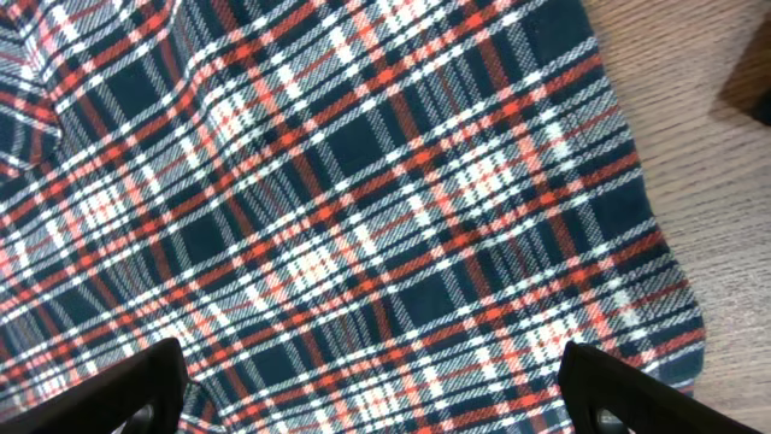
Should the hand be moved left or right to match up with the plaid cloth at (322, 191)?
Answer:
left
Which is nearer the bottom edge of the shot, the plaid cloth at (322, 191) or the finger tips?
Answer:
the finger tips
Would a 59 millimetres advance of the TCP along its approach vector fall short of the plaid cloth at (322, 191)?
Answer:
yes
